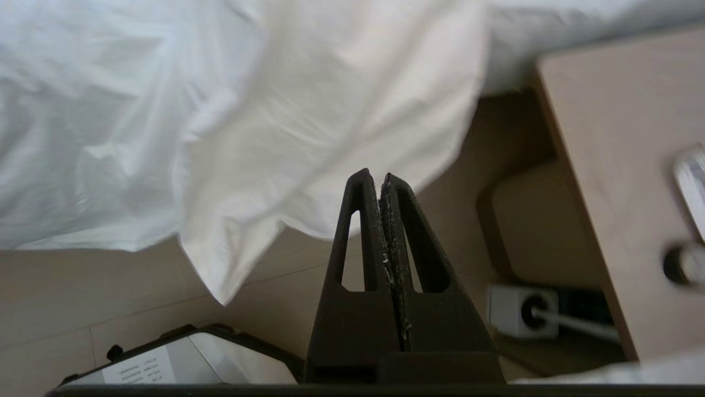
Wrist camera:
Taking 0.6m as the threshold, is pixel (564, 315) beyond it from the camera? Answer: yes
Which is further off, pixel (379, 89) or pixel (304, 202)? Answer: pixel (304, 202)
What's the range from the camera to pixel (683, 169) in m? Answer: 0.437m
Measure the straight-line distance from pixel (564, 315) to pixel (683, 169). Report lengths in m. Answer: 0.487m
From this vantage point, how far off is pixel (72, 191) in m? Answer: 0.410m
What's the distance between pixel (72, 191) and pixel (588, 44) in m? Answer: 0.706m
